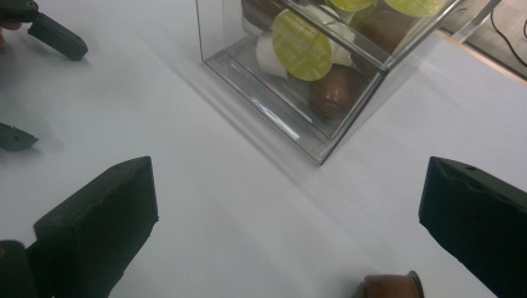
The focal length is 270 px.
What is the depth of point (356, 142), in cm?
24.5
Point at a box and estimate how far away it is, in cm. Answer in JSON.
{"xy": [274, 122], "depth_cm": 24.3}
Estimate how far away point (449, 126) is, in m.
0.27
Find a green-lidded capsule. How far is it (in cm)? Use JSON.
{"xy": [301, 44], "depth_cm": 19.2}
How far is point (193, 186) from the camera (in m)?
0.21
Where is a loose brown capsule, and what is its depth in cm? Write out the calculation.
Position in the image: (389, 286)
Edge pixels: (361, 284), (420, 284)
Size in pixels = 420 - 361 = 59 px
Actual size ≈ 3.3 cm
Depth = focal length × actual size / size in pixels = 270 × 3.3 / 59 = 15.1 cm
